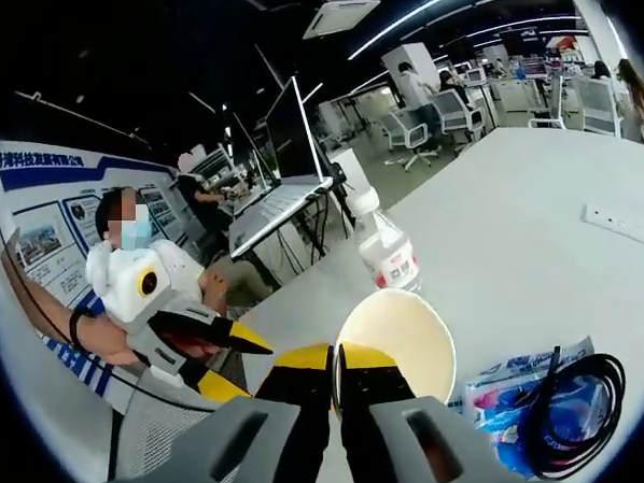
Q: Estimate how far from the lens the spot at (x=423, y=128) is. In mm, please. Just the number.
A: 2452
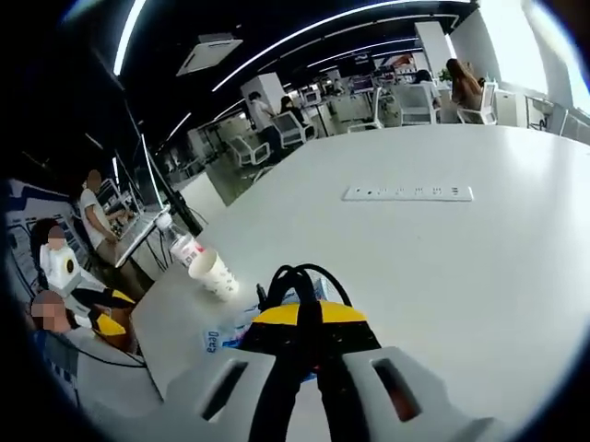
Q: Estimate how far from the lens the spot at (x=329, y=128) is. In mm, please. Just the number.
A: 3859
